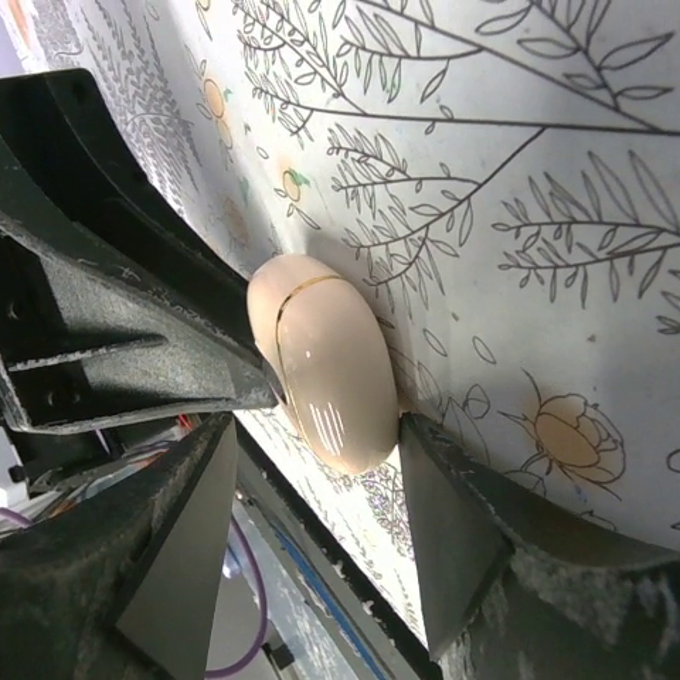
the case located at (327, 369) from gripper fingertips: 1.9 centimeters.
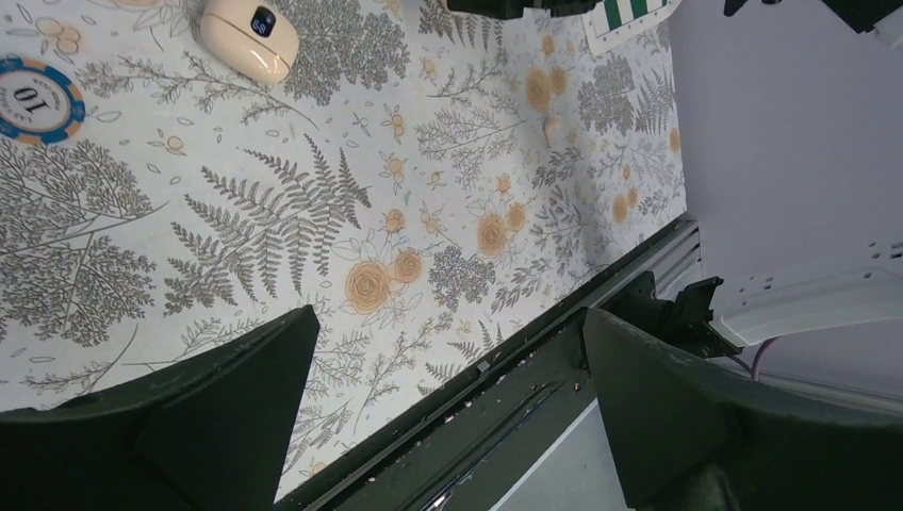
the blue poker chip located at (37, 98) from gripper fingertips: 23.3 centimeters.
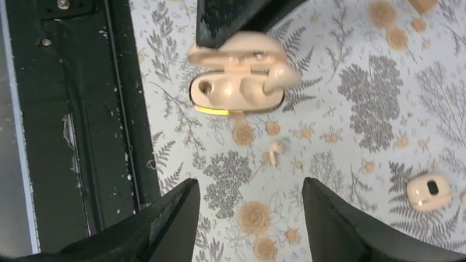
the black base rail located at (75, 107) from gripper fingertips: 36.0 centimeters.
